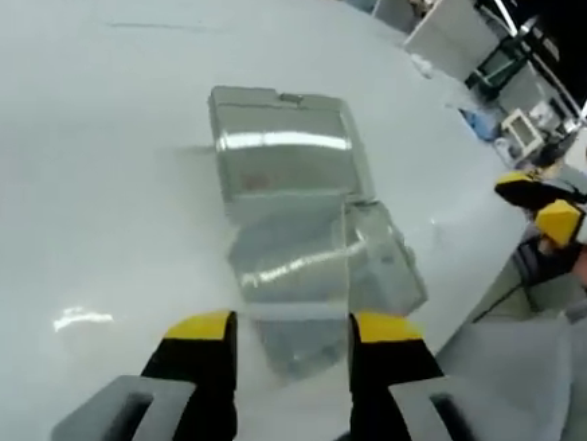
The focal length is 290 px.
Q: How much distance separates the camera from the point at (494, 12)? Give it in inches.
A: around 124.3 in
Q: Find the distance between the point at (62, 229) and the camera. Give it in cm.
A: around 17.3 cm
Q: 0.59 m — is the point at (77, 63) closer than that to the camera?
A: yep
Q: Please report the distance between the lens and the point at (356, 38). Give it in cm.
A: around 73.2 cm
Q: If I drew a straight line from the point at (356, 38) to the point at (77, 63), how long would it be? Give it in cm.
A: around 77.2 cm
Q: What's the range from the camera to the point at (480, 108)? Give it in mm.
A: around 1199 mm
